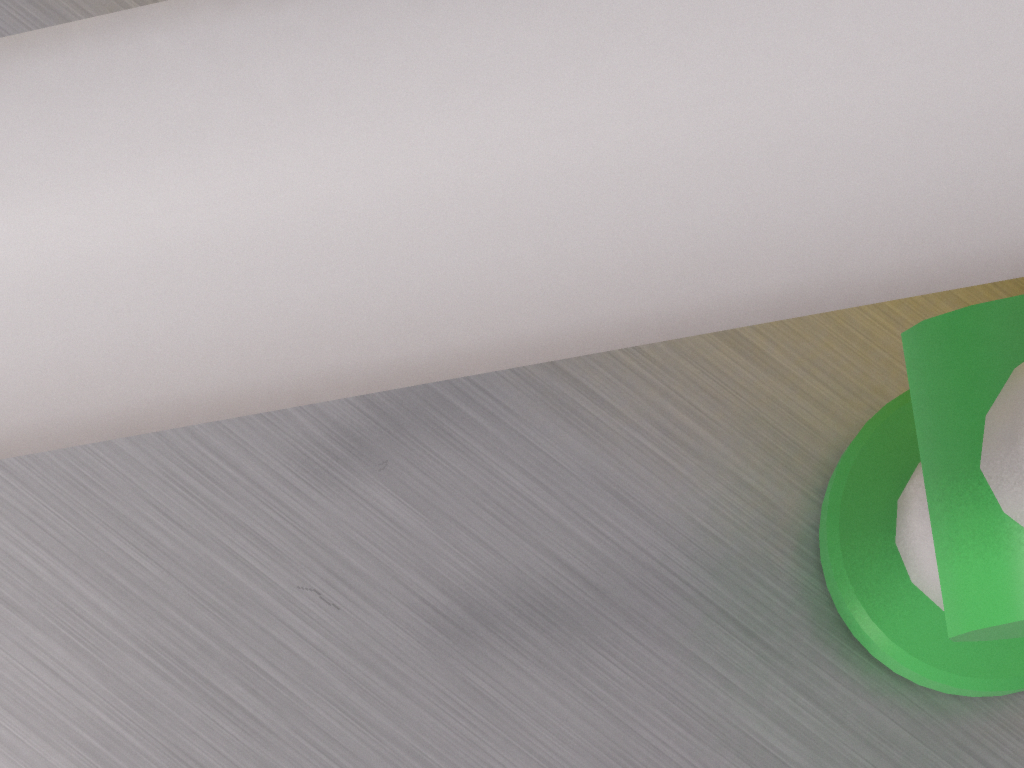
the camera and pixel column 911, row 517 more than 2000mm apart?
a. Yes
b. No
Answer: b
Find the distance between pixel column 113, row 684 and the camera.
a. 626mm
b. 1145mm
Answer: b
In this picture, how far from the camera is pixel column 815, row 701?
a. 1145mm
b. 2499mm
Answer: a
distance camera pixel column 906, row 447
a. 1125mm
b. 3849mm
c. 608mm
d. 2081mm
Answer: a
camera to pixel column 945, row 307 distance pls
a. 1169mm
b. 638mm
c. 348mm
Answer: a
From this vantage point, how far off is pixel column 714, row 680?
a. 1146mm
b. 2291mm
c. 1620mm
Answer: a
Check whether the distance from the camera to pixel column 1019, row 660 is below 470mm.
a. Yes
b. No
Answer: b
